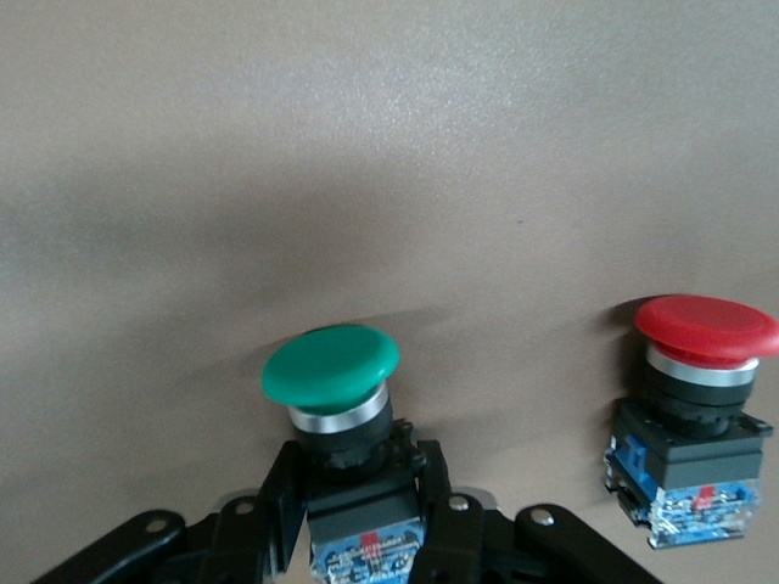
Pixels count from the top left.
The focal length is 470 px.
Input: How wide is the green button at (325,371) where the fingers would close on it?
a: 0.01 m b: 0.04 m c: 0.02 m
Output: b
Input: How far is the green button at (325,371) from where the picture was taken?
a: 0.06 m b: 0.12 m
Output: b
